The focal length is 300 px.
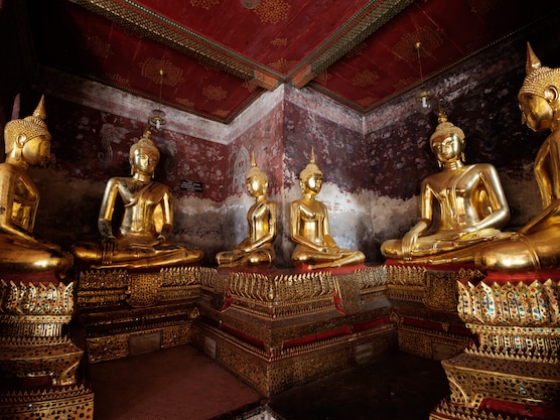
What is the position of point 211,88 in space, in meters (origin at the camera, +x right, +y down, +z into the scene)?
(-1.10, -1.95, 4.74)

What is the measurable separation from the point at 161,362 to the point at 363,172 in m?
4.24

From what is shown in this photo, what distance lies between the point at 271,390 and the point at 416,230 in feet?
7.96

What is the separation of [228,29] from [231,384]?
3652mm

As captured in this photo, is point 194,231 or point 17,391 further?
point 194,231

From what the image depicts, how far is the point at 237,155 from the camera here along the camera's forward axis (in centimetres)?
543

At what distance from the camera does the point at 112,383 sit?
236 cm

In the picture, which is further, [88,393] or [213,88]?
[213,88]

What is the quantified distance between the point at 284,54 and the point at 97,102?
2.92m

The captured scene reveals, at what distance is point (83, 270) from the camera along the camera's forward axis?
295 centimetres

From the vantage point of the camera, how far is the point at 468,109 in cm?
414

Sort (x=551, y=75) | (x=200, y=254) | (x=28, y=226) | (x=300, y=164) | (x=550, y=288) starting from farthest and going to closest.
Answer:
1. (x=300, y=164)
2. (x=200, y=254)
3. (x=28, y=226)
4. (x=551, y=75)
5. (x=550, y=288)

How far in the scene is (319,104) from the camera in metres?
4.93

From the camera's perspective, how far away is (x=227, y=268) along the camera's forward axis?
11.3ft

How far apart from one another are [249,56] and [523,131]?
357 centimetres

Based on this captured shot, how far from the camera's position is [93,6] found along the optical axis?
307 cm

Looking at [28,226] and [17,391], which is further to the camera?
[28,226]

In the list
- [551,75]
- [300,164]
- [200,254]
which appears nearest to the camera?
[551,75]

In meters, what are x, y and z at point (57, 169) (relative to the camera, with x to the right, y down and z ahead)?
(-3.07, -0.56, 4.13)

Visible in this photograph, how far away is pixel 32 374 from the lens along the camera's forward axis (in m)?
1.70

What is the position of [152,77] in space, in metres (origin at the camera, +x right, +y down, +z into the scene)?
(-1.89, -1.97, 4.40)

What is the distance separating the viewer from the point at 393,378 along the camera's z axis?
95.2 inches

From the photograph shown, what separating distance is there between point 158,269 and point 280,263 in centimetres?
160
